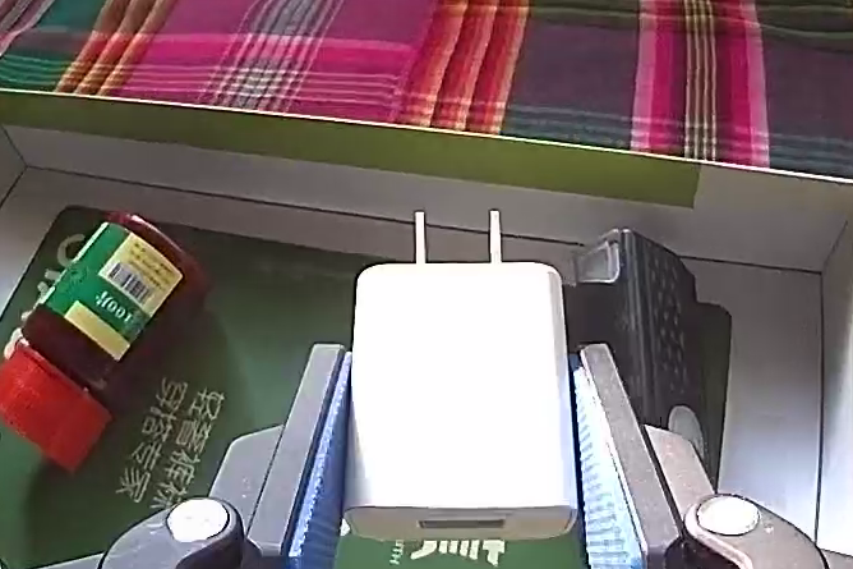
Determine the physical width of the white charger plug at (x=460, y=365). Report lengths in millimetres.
31 millimeters

